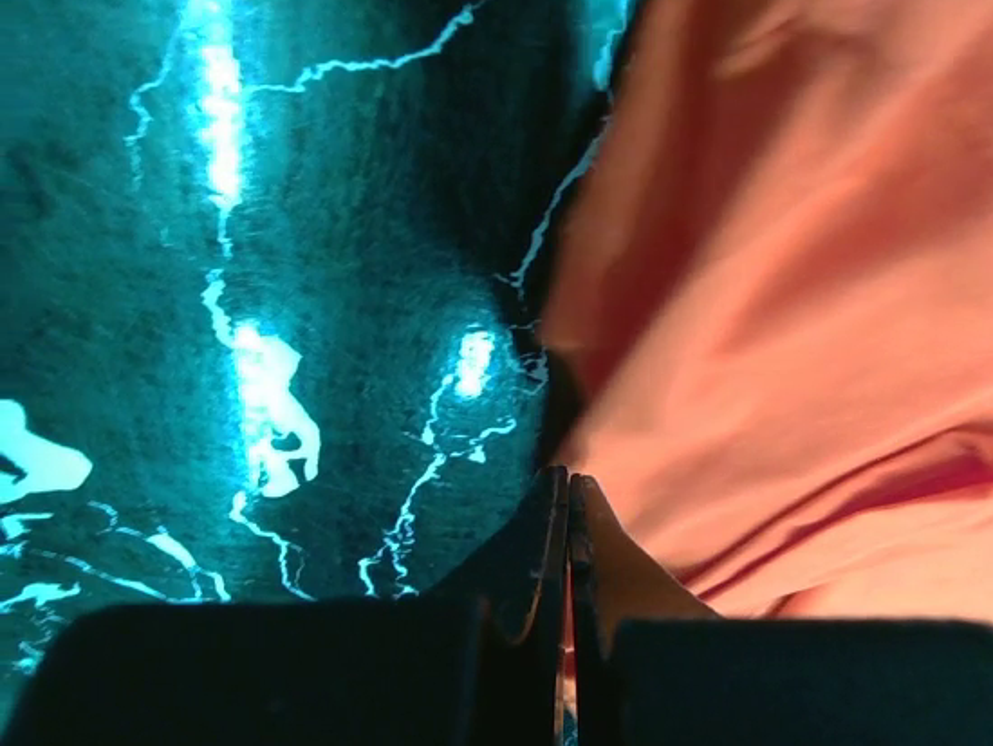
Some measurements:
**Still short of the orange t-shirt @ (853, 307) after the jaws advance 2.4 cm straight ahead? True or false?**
False

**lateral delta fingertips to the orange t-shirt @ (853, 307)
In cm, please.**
Right by 5.1 cm

